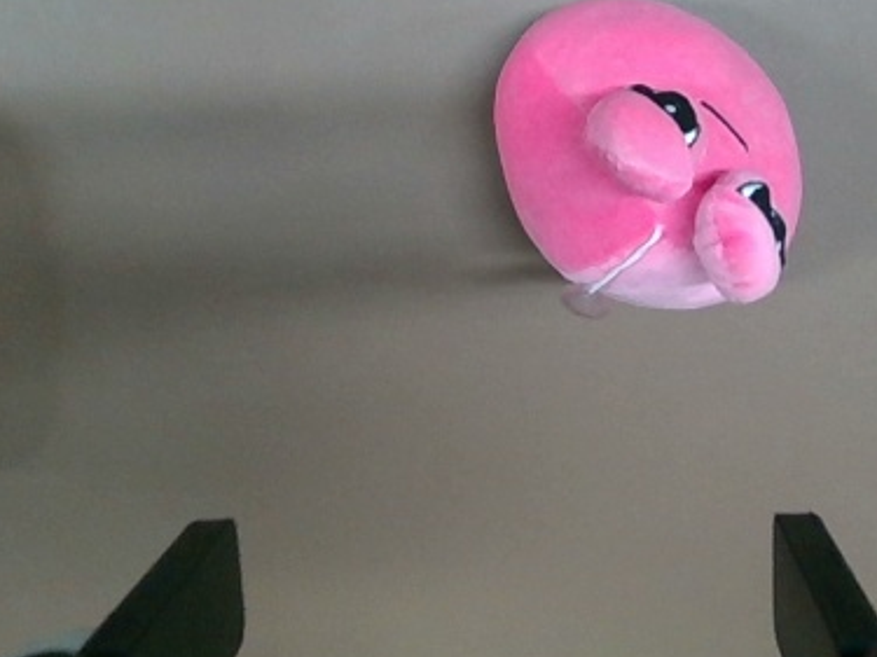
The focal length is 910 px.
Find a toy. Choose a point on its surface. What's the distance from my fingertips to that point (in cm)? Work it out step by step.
Where the fingertips would meet: pixel (507, 531), depth ~ 16.4 cm
Toy: pixel (646, 139), depth ~ 37.2 cm
Forward = object depth - fingertip depth = 37.2 - 16.4 = 20.8 cm
Right of the fingertips ~ 4.3 cm
Down from the fingertips ~ -8.6 cm
Straight-line distance = sqrt(forward**2 + right**2 + down**2) = sqrt(20.8**2 + 4.3**2 + (-8.6)**2) = 22.9 cm
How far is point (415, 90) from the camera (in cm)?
55.4
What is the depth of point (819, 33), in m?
0.552
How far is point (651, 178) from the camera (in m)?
0.374
